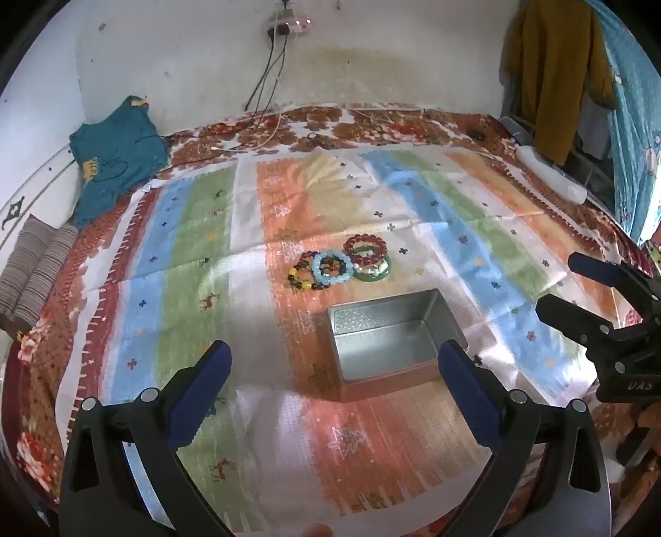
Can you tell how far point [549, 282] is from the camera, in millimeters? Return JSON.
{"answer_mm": 390}
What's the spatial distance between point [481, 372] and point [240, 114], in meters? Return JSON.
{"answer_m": 1.14}
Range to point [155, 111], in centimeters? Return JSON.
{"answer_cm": 71}
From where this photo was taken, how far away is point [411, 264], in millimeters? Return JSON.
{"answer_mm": 415}
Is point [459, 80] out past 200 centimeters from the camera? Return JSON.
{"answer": false}
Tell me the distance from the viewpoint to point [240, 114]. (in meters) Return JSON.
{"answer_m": 0.86}
